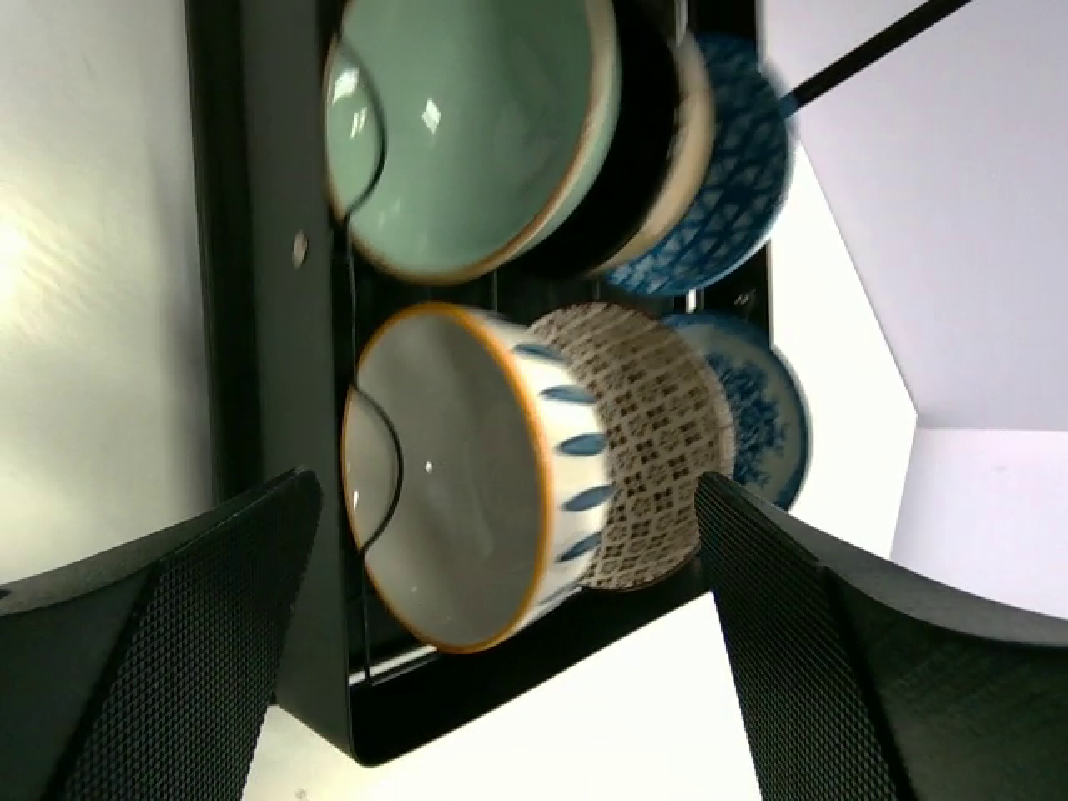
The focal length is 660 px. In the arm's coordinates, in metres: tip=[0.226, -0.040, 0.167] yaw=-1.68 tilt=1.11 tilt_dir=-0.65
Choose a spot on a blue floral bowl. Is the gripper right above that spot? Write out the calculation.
Blue floral bowl: at (725, 226)
Where the gripper would land: (228, 445)
Gap right in the picture ≈ 0.159 m
Gap up in the picture ≈ 0.097 m
Picture right, in the arm's axes = (cos(yaw), sin(yaw)) = (cos(-1.68), sin(-1.68)) = (-0.109, -0.994)
Picture up, in the arm's axes = (-sin(yaw), cos(yaw)) = (0.994, -0.109)
Move = gap right × picture right + gap up × picture up = 0.159 × (-0.109, -0.994) + 0.097 × (0.994, -0.109) = (0.079, -0.169) m
New position = tip + move = (0.226, -0.040) + (0.079, -0.169) = (0.305, -0.209) m
Length of the move = √(0.079² + (-0.169)²) = 0.187 m
Lined up (within 0.02 m)? 0.187 ≥ 0.02, so no
